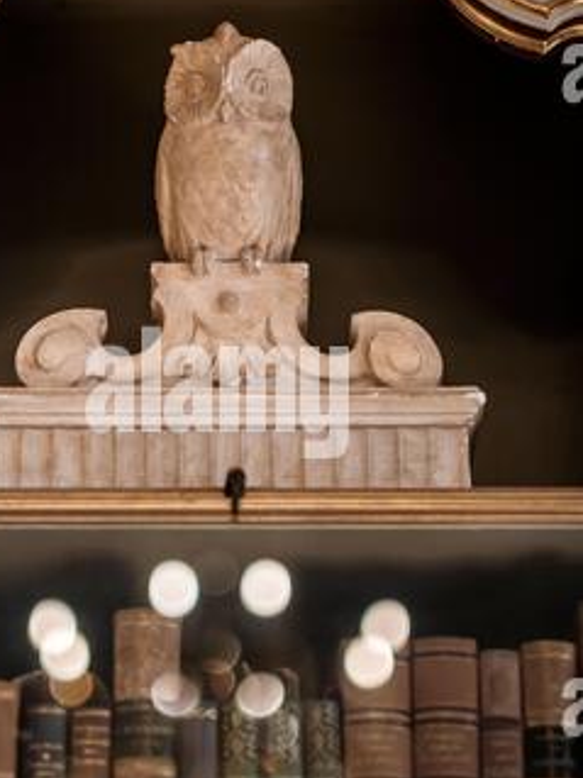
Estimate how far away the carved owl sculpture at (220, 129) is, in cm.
242.1
